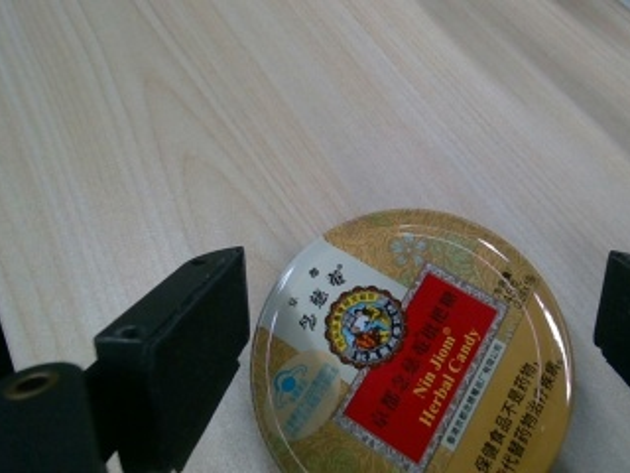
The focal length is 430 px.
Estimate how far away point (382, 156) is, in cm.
13.9
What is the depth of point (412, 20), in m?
0.161
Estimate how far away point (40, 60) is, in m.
0.161
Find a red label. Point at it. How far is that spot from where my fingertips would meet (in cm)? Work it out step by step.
Where the fingertips would meet: at (413, 261), depth ≈ 11.2 cm
Red label: at (404, 395), depth ≈ 9.0 cm
Forward = object depth - fingertip depth = 9.0 - 11.2 = -2.2 cm
Right of the fingertips ≈ -0.3 cm
Down from the fingertips ≈ 2.7 cm
Straight-line distance = √(forward² + right² + down²) = √((-2.2)² + (-0.3)² + 2.7²) = 3.5 cm
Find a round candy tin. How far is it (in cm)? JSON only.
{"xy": [412, 369], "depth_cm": 9.2}
